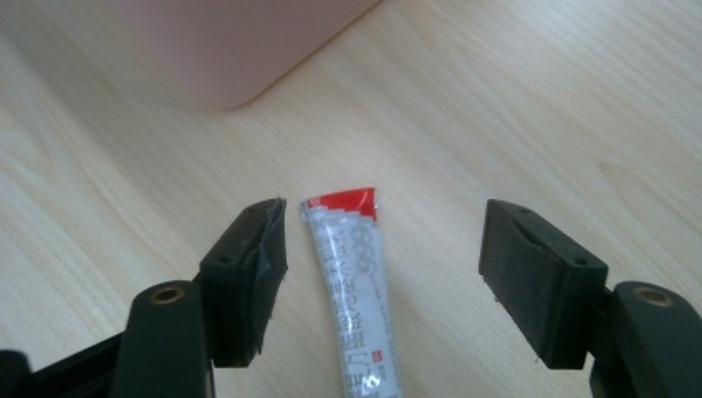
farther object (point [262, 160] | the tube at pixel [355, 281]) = Point [262, 160].
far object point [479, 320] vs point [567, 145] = Point [567, 145].
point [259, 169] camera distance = 16.6 centimetres.
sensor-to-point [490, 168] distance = 17.1 centimetres.
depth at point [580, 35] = 19.5 centimetres.
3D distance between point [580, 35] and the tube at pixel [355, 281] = 18.2 centimetres.
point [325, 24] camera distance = 18.9 centimetres.
